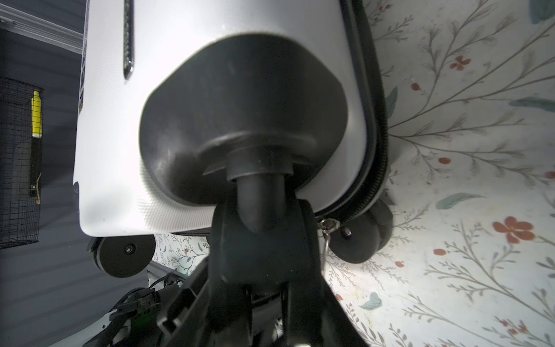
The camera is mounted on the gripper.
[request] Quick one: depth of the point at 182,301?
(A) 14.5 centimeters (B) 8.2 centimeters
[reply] A
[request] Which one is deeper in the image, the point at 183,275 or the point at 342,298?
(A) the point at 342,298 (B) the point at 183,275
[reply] B
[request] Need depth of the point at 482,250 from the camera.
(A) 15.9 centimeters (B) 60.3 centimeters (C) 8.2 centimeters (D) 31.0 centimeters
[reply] A
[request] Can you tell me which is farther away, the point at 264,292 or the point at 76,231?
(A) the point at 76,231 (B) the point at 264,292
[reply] A
